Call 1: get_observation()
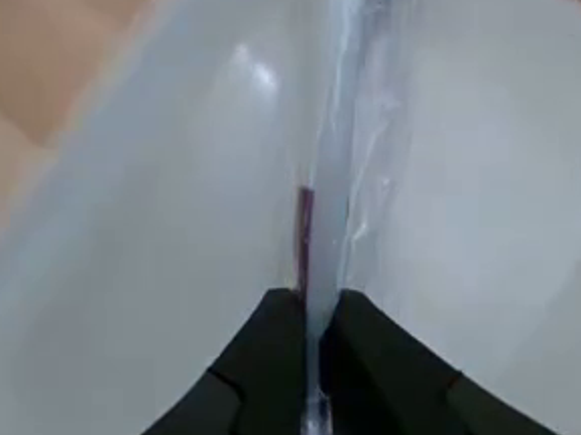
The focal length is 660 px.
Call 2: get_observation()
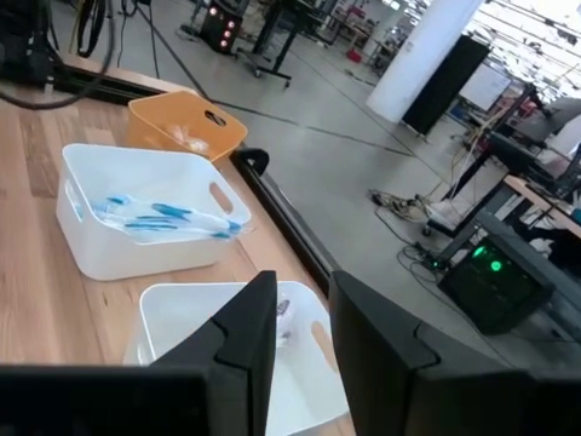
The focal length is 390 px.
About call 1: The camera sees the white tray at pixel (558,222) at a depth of two hundred fourteen millimetres.
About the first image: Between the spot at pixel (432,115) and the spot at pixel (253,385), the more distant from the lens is the spot at pixel (432,115).
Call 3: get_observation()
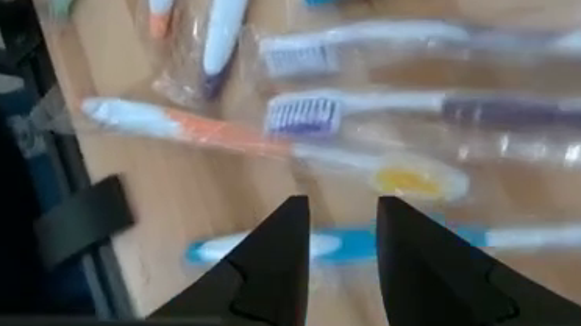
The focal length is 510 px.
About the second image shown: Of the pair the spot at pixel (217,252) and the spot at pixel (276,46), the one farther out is the spot at pixel (276,46).
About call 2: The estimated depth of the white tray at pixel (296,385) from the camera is four hundred twenty millimetres.
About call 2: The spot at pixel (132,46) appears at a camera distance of three thousand four hundred thirty millimetres.
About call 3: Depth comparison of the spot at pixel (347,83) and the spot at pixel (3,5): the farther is the spot at pixel (3,5).
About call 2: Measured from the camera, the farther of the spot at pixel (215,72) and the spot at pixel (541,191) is the spot at pixel (215,72).
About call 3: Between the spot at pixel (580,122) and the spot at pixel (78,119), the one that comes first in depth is the spot at pixel (580,122).
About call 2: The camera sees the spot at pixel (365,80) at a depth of six thousand one hundred twenty-one millimetres.
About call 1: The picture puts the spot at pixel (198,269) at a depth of two hundred four millimetres.
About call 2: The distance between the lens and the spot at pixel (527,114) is three thousand three hundred eleven millimetres.
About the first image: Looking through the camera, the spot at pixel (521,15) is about two hundred fourteen millimetres away.
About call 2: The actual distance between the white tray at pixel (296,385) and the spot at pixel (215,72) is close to four thousand one hundred twenty-eight millimetres.
